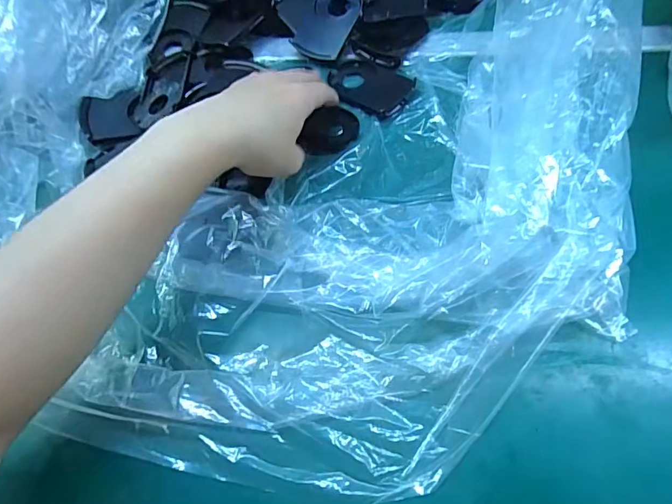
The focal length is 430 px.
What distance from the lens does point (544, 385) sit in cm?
26.5

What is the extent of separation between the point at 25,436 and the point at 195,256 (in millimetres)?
155

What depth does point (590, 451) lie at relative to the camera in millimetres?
243

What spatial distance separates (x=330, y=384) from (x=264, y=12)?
0.419 metres

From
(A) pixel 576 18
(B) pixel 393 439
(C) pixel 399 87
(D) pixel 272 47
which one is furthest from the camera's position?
(D) pixel 272 47

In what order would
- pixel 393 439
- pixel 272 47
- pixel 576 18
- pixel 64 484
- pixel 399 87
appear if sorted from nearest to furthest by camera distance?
pixel 393 439 → pixel 64 484 → pixel 576 18 → pixel 399 87 → pixel 272 47

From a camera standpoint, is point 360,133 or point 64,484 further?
point 360,133

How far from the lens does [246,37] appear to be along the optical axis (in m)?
0.490

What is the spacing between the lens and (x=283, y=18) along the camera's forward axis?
478mm

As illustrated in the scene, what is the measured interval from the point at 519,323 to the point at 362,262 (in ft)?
0.380

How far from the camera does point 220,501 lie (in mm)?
259

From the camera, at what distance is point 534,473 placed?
24.3 centimetres

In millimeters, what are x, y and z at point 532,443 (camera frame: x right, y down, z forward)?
(120, 116, 250)

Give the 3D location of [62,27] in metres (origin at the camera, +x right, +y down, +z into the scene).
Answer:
(-0.254, -0.210, 0.426)

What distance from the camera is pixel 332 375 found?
0.289 meters

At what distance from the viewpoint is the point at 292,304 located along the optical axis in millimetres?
296

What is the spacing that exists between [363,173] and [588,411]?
24.7 centimetres

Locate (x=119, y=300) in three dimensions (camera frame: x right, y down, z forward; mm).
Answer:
(-134, 30, 280)

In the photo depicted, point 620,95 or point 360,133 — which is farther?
point 360,133

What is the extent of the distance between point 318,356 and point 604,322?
0.647 feet

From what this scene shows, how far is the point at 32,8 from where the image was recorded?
42.0cm

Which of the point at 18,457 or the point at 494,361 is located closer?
the point at 494,361
